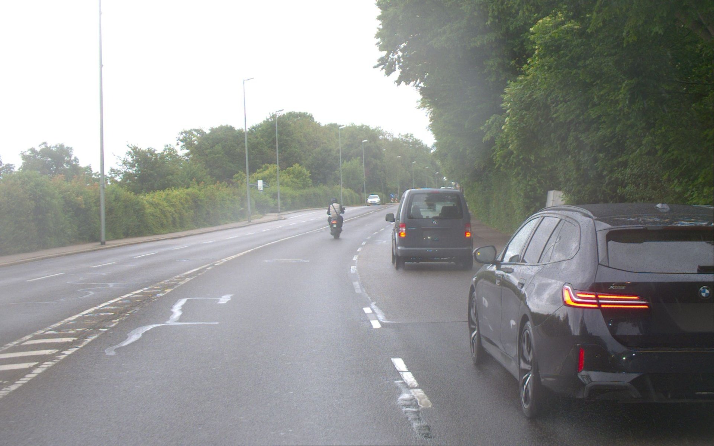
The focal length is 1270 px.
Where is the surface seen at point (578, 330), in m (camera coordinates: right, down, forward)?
(1.31, 0.66, 7.48)

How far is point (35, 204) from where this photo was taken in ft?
146

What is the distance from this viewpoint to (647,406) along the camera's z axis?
755cm

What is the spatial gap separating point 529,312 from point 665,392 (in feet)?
3.00

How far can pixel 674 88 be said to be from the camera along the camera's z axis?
75.2ft

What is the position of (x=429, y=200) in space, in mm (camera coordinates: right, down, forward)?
(1630, -395, 27608)

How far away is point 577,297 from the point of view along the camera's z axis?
7.55 metres

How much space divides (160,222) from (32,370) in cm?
5430

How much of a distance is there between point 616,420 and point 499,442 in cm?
79

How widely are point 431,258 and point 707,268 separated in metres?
20.6

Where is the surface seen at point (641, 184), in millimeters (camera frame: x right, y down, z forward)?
(6168, -729, 27402)

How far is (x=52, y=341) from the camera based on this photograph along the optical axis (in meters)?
13.5

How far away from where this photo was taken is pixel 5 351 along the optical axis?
12.7 m

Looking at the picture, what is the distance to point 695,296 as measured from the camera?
7473 millimetres

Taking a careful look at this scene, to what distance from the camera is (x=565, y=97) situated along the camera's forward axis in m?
28.7

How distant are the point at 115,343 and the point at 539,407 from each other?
6.73 metres

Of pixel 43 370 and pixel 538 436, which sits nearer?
pixel 538 436

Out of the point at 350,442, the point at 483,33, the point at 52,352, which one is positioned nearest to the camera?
the point at 350,442

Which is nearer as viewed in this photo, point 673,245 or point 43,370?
point 673,245

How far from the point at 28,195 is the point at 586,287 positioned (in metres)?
38.5

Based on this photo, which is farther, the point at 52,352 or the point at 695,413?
the point at 52,352

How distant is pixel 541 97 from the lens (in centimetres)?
2932

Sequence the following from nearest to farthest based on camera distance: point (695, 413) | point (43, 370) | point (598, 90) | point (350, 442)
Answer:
1. point (695, 413)
2. point (350, 442)
3. point (43, 370)
4. point (598, 90)
